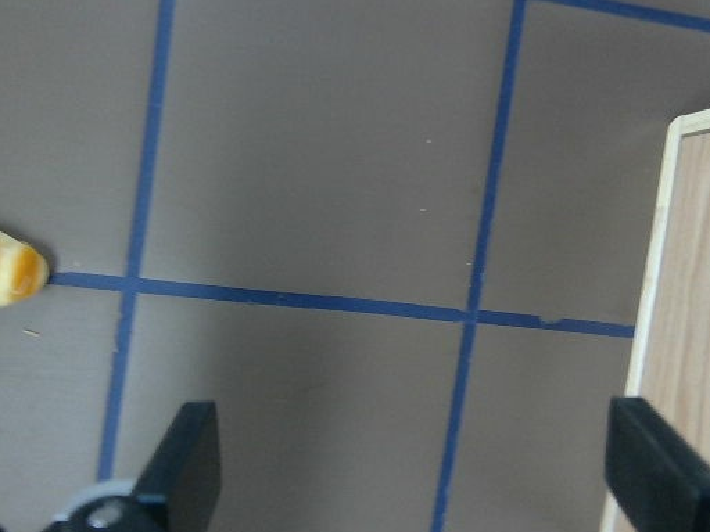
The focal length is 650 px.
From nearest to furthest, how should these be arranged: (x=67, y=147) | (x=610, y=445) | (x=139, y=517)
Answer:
(x=139, y=517) < (x=610, y=445) < (x=67, y=147)

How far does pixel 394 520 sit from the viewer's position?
472 mm

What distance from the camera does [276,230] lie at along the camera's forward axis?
1.456 feet

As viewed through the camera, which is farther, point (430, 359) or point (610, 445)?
point (430, 359)

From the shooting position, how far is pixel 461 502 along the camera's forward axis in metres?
0.479

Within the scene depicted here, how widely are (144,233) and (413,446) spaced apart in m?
0.240

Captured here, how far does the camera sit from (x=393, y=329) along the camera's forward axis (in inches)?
18.16

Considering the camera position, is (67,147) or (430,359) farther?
(430,359)

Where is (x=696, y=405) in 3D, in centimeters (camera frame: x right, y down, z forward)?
(22.2, 9.0, 41.7)

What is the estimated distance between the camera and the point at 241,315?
0.445 metres

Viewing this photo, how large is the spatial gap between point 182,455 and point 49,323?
0.349 m

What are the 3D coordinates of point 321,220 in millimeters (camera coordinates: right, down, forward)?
(-23, -31, 448)

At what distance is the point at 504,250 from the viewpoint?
0.469 metres

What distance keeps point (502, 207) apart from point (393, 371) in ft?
0.467

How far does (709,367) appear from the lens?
40.9cm

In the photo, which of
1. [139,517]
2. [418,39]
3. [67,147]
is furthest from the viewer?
[418,39]

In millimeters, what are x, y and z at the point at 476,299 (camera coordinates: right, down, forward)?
(88, 25, 469)

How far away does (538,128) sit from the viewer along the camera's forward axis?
46.6cm

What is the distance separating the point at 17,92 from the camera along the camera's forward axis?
0.412 meters

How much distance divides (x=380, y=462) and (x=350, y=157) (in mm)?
218

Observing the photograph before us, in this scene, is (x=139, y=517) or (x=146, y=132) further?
(x=146, y=132)

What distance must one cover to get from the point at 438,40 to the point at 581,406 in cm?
28.9

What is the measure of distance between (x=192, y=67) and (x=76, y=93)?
0.245 ft
